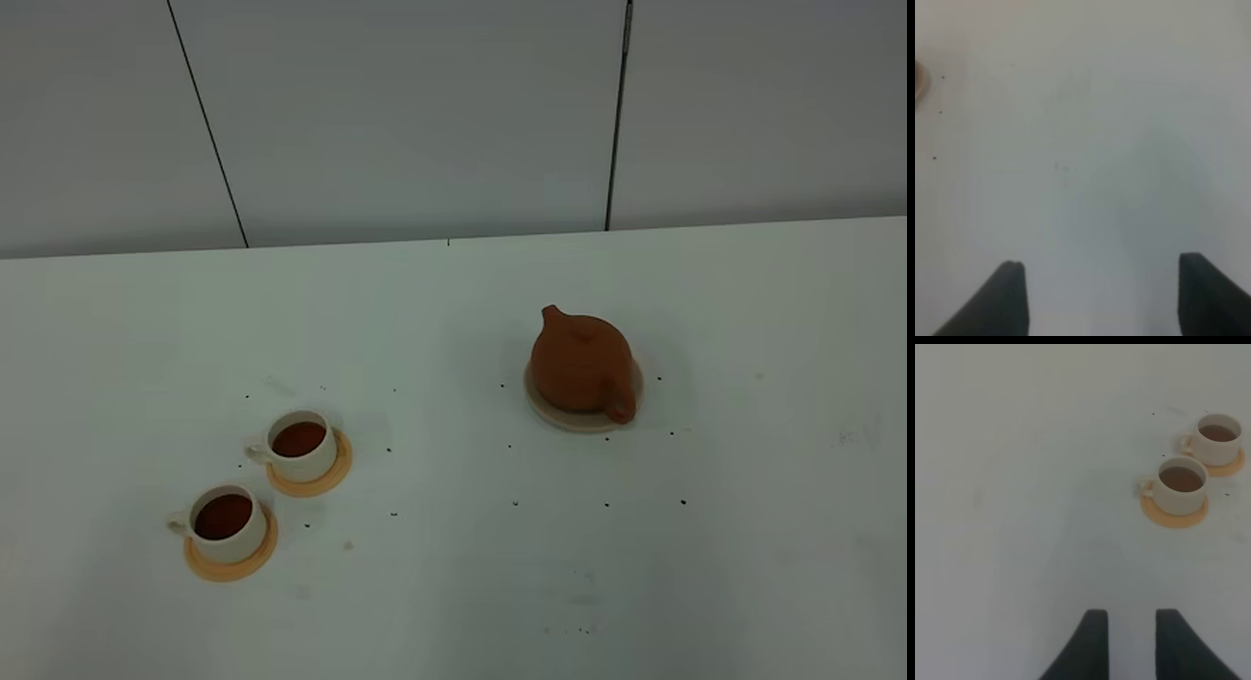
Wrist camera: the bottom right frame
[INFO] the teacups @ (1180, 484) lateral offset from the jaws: 56mm to the right
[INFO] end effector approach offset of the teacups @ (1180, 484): 216mm
